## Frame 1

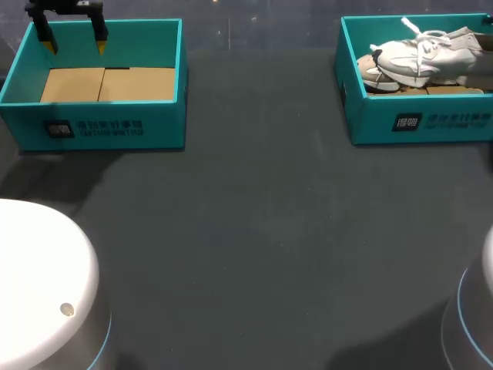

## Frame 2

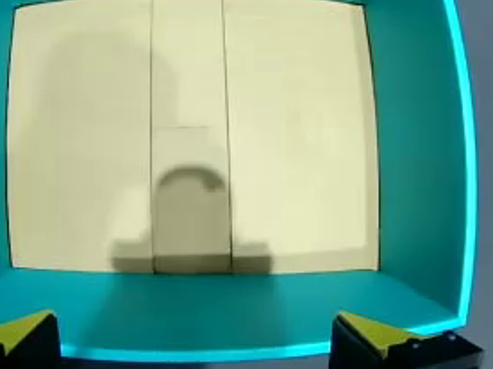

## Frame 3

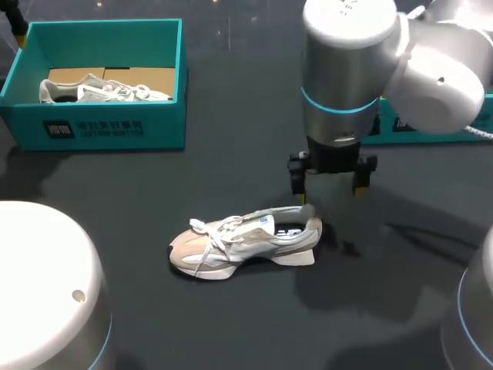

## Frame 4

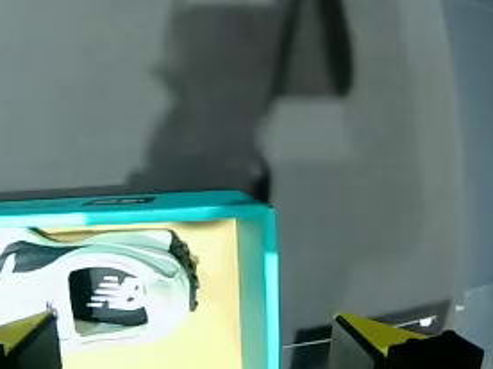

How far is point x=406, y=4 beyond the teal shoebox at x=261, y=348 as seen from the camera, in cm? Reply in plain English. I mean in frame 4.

Point x=406, y=4 sits deeper in the scene than the teal shoebox at x=261, y=348, by 12.7 centimeters.

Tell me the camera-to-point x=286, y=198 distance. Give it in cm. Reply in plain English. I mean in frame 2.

Point x=286, y=198 has a depth from the camera of 33.9 centimeters.

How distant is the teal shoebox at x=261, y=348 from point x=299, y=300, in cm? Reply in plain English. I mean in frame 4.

Straight-line distance, point x=299, y=300 to the teal shoebox at x=261, y=348: 12.7 centimeters.

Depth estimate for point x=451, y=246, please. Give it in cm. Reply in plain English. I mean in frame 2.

Point x=451, y=246 has a depth from the camera of 23.6 centimeters.

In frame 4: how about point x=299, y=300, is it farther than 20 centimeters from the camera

yes

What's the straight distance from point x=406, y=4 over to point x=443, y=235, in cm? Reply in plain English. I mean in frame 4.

Point x=406, y=4 and point x=443, y=235 sit about 28.7 centimeters from each other.

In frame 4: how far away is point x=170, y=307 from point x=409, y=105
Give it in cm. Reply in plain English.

distance from point x=409, y=105 to point x=170, y=307 is roughly 33.4 centimeters

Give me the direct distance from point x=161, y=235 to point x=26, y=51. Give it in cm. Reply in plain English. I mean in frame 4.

From point x=161, y=235 to point x=26, y=51 it is 24.6 centimeters.

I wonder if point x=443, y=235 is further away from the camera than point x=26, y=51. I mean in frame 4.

yes

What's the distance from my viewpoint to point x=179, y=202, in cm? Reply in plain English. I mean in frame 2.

The camera is separated from point x=179, y=202 by 32.7 centimeters.

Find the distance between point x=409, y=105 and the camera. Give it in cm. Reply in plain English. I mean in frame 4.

Relative to the camera, point x=409, y=105 sits at a depth of 40.3 centimeters.

